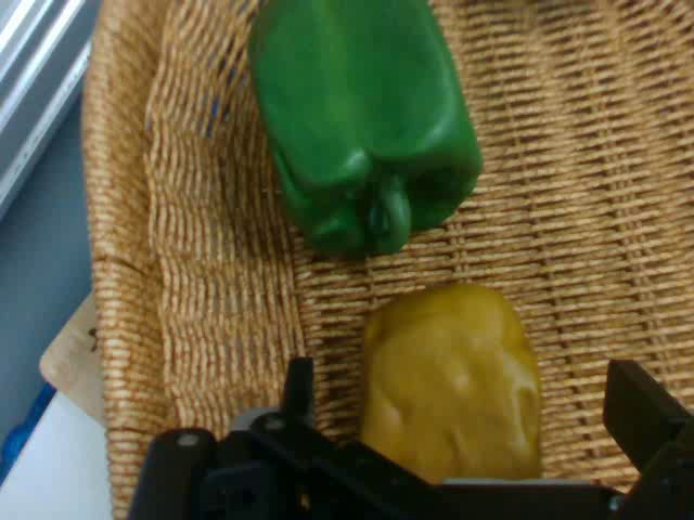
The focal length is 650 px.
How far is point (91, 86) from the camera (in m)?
0.197
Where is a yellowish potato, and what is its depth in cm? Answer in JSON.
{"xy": [453, 378], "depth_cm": 18.5}
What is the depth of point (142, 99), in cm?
21.2
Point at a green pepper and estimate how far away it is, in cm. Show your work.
Position in the image: (364, 118)
Edge pixels: (268, 144), (460, 89)
Size in pixels = √((460 − 268)² + (144 − 89)²) = 200 px
Actual size ≈ 5.8 cm
Distance from the camera = focal length × actual size / size in pixels = 650 × 5.8 / 200 = 18.9 cm
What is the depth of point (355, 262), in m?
0.243
